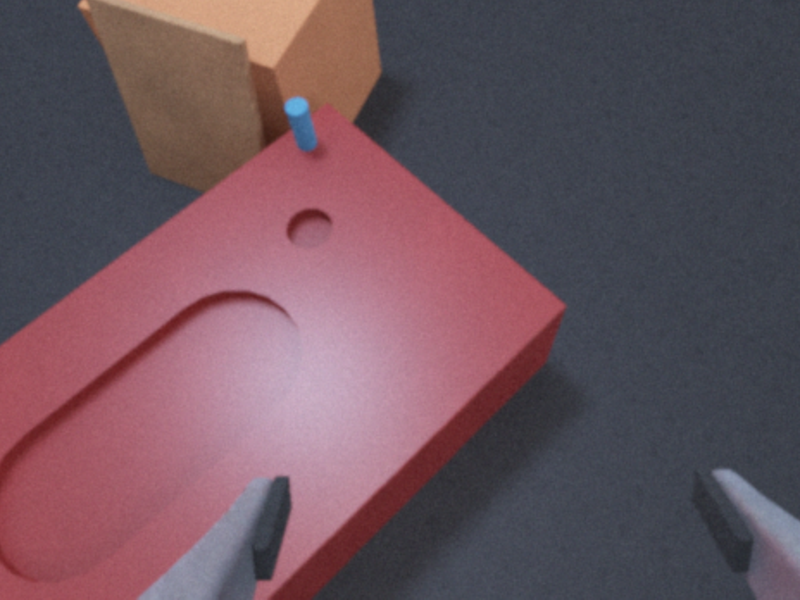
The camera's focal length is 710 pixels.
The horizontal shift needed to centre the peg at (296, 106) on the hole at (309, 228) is 4.0 cm.
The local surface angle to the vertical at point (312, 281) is 90 deg.
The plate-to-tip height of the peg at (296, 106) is 2.3 cm.
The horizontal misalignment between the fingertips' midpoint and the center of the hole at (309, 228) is 12.8 cm.
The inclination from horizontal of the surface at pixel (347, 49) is 90 deg.
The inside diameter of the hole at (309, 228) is 1.8 cm.
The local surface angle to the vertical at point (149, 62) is 11 deg.
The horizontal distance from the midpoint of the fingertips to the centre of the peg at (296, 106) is 16.6 cm.
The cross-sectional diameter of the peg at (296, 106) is 0.8 cm.
